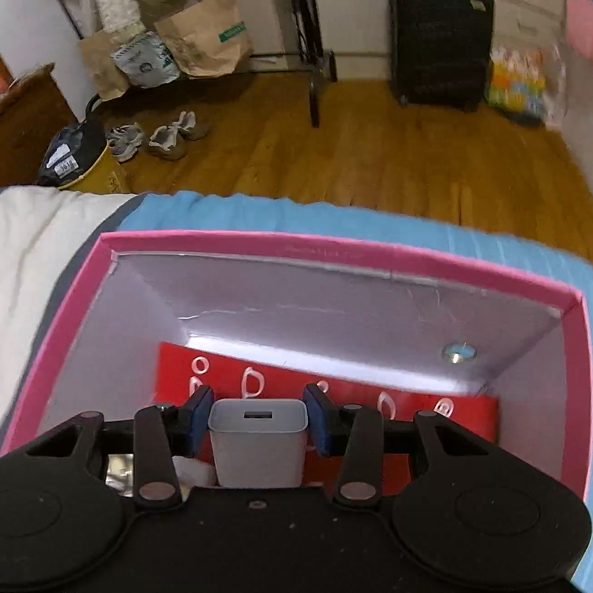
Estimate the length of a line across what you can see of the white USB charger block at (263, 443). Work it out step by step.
Physical span ≈ 3.6 cm
Edges: (211, 443), (306, 443)
Span in the image = 306 − 211 = 95 px
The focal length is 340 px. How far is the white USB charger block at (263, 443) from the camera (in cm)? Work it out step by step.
Depth = focal length × physical span ÷ span in the image = 340 × 3.6 ÷ 95 = 12.9 cm
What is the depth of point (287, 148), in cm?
96.9
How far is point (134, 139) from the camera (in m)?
1.072
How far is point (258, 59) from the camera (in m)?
1.149
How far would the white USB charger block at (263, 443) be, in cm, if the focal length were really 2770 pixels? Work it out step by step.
Depth = focal length × physical span ÷ span in the image = 2770 × 3.6 ÷ 95 = 105.0 cm
